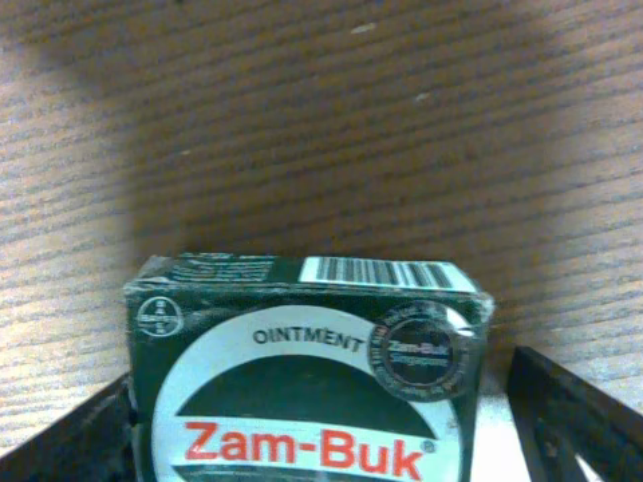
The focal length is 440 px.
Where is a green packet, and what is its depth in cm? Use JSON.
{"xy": [307, 356], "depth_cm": 7.8}
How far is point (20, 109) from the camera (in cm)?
9.5
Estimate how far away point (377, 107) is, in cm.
9.0
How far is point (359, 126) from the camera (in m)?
0.09
